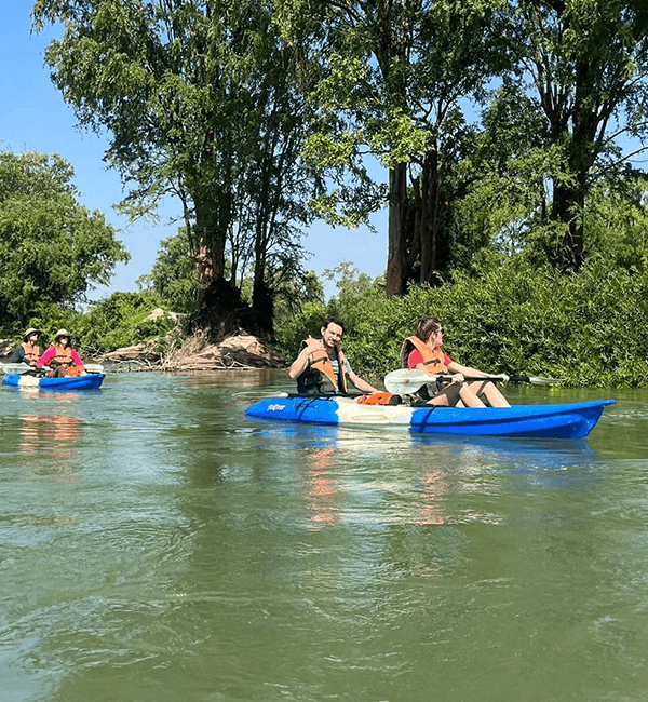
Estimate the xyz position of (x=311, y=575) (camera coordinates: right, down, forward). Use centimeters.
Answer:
(-6, 115, 498)

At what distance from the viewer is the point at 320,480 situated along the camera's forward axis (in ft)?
26.4

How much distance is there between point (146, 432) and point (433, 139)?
1576cm

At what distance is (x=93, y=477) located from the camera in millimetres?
8195

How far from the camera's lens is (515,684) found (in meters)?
3.55

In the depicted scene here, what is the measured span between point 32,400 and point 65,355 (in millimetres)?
3552

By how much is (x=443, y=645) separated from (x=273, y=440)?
7.12 m

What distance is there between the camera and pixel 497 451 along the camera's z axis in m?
9.70

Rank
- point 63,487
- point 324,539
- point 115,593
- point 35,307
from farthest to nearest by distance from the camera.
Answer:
1. point 35,307
2. point 63,487
3. point 324,539
4. point 115,593

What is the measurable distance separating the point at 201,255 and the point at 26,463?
79.8 feet

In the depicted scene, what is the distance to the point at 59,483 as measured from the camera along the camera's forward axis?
25.9 ft

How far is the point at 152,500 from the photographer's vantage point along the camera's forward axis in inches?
281

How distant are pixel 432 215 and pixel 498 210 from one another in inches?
82.5

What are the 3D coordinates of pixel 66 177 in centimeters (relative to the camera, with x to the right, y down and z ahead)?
(-1662, -1119, 6278)

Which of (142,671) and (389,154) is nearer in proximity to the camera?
(142,671)

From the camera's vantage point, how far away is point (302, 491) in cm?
747

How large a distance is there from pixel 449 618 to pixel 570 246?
20.8 m

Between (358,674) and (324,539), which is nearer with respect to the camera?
(358,674)

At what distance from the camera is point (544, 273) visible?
20.2 metres

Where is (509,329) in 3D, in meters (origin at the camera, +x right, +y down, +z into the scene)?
(3.72, -0.42, 19.56)

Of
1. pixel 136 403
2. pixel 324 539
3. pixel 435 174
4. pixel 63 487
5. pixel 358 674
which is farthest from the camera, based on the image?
pixel 435 174

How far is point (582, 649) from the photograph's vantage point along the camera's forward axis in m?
3.88

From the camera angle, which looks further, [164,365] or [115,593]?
[164,365]
